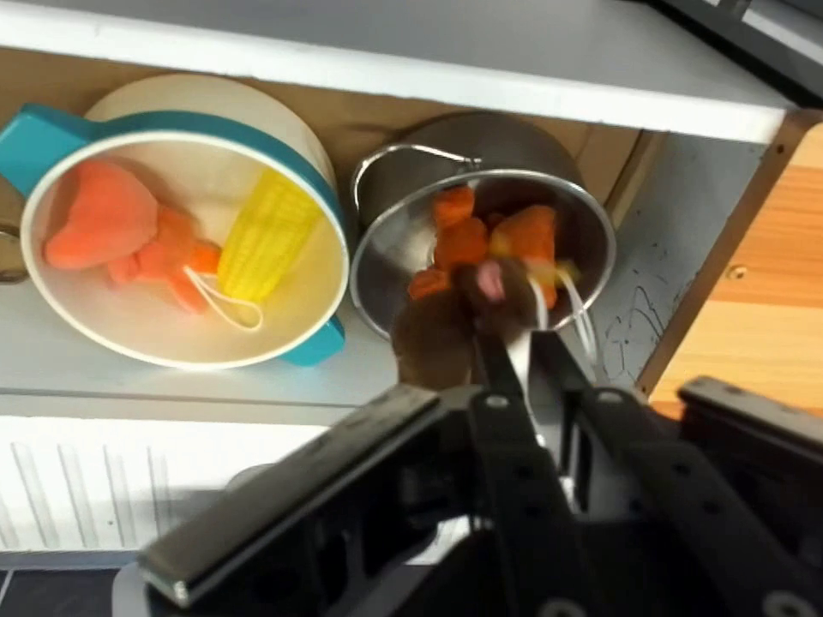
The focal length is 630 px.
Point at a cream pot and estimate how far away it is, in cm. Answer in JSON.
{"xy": [209, 97], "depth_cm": 24.2}
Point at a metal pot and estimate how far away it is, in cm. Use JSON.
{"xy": [522, 147], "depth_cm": 27.4}
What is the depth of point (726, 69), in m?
0.253
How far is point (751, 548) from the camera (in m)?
0.077
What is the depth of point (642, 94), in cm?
21.8
